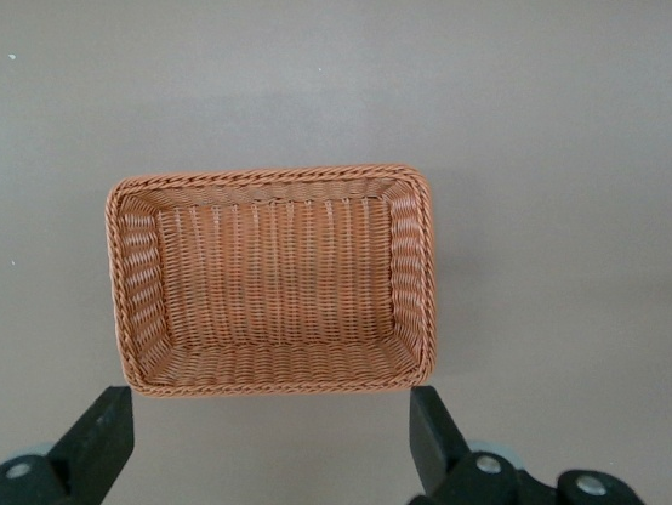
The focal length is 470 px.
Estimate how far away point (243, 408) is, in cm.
57.6
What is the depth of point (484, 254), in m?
0.551
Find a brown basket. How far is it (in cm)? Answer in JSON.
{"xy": [265, 281], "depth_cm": 55.6}
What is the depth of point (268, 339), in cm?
56.5
